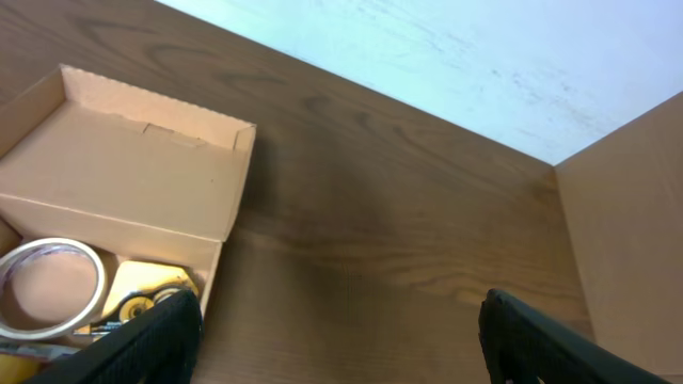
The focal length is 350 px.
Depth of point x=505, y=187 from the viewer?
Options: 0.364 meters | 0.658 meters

0.658 meters

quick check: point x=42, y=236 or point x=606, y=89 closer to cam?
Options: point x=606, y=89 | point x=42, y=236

point x=42, y=236

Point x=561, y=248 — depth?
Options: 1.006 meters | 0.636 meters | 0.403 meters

0.636 meters

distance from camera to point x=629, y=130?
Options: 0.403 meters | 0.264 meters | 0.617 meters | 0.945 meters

0.617 meters

